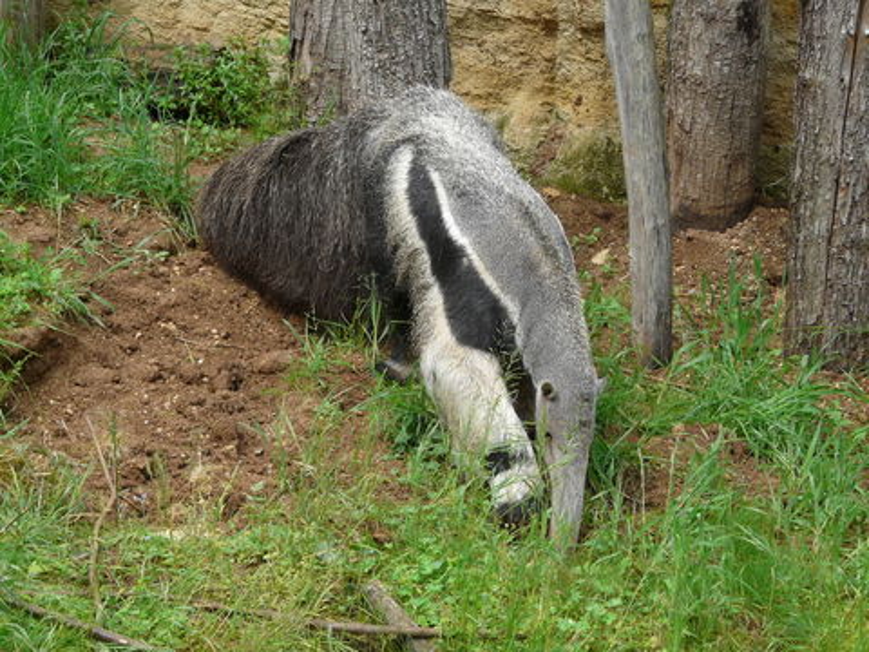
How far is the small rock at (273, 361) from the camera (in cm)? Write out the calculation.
Endpoints: (253, 365), (292, 358)
Real size ≈ 18.9 cm
Apparent size = √((292 - 253)² + (365 - 358)²) = 40 px
Focal length ≈ 2670 px
Depth = focal length · real size / apparent size = 2670 · 18.9 / 40 = 1261.6 cm
